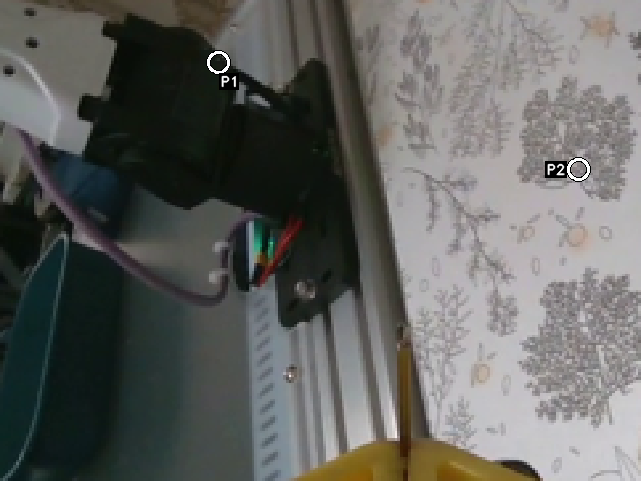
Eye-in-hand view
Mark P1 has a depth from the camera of 388 mm.
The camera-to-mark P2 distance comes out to 271 mm.
